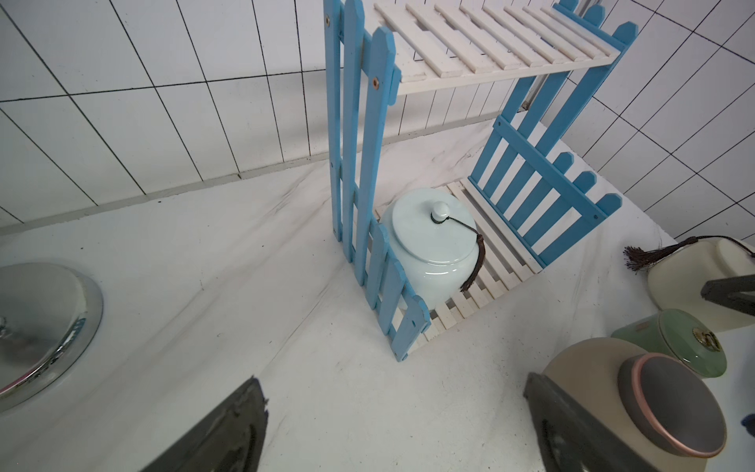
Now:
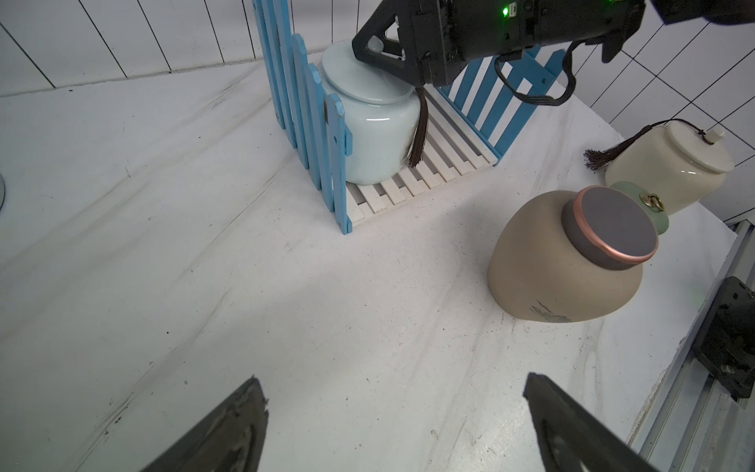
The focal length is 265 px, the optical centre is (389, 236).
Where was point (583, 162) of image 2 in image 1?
[623, 261]
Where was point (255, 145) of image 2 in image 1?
[310, 253]
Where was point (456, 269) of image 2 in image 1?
[500, 393]
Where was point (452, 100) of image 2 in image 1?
[495, 204]
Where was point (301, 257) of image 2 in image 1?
[351, 378]
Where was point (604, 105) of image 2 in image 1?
[641, 193]
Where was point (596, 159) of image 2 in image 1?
[638, 259]
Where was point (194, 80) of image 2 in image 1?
[259, 186]
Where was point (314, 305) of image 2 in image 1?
[363, 434]
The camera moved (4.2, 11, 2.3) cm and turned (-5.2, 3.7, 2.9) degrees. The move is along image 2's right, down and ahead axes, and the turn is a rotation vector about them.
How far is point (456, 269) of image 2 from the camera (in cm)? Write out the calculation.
Match in image 1: (500, 393)
Lens distortion: small, but non-square pixels can throw off triangulation
Depth by eye: about 34.0 cm
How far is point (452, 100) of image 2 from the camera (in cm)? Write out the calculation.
Match in image 1: (495, 204)
Lens distortion: small, but non-square pixels can throw off triangulation
Depth by eye: about 47.6 cm
